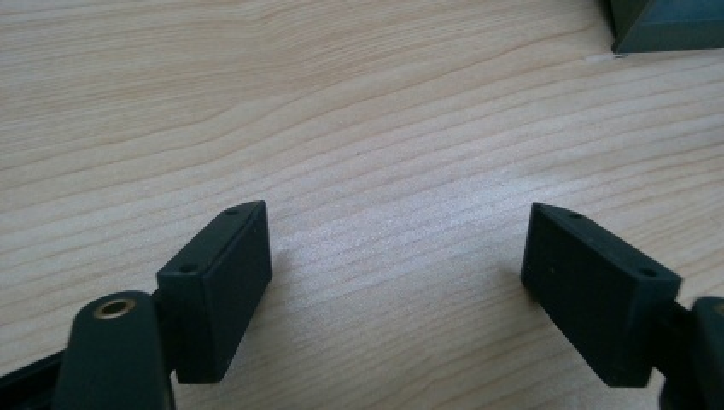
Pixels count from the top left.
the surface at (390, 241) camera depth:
0.114 m
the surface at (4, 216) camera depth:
0.117 m
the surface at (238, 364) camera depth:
0.097 m
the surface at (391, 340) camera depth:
0.101 m
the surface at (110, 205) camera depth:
0.119 m
